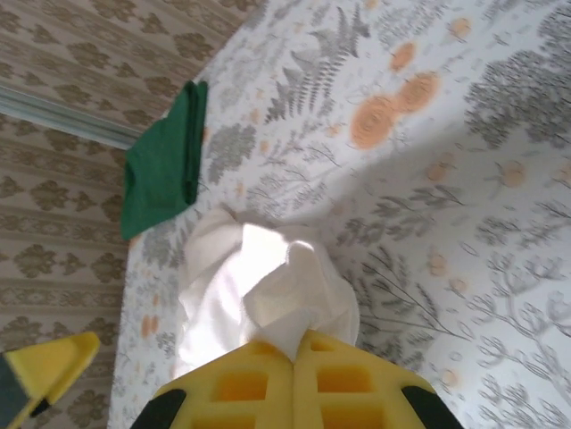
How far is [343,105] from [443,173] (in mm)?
127

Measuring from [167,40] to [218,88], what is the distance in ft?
0.505

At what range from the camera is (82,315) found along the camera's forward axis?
724 mm

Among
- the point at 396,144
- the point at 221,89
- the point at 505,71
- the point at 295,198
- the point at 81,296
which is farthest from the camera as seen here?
the point at 81,296

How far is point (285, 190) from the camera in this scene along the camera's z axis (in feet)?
1.186

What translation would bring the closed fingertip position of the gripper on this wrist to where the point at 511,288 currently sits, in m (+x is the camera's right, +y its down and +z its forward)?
(0.121, 0.005, 0.096)

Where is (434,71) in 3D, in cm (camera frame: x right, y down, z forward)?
(10.7, -10.4, 25.2)

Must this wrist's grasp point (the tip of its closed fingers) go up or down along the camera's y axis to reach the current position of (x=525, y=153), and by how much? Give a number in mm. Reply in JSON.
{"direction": "up", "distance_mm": 70}

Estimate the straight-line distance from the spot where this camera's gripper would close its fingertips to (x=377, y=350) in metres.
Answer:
0.174

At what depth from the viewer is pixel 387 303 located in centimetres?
24.6

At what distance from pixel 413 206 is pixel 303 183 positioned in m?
0.124

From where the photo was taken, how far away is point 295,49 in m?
0.398

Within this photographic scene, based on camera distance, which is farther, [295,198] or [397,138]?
[295,198]

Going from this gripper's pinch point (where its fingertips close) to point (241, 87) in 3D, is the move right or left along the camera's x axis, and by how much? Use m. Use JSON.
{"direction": "left", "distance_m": 0.066}

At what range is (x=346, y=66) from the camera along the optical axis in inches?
12.85

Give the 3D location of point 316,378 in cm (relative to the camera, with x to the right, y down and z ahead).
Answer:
(0.5, 3.2, 6.8)

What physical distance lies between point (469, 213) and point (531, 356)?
0.274 ft

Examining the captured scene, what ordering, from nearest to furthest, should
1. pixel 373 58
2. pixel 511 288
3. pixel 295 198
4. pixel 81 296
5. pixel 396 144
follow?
pixel 511 288 < pixel 396 144 < pixel 373 58 < pixel 295 198 < pixel 81 296

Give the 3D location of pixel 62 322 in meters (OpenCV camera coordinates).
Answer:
(-0.457, 0.219, 0.699)

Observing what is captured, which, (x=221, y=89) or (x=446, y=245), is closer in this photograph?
(x=446, y=245)

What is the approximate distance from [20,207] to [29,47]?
30.8 cm

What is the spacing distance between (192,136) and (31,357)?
38.1 cm

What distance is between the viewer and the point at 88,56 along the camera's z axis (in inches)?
24.88

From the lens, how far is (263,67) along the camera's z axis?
44.6cm

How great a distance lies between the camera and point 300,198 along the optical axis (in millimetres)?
341

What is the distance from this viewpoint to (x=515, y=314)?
0.609 ft
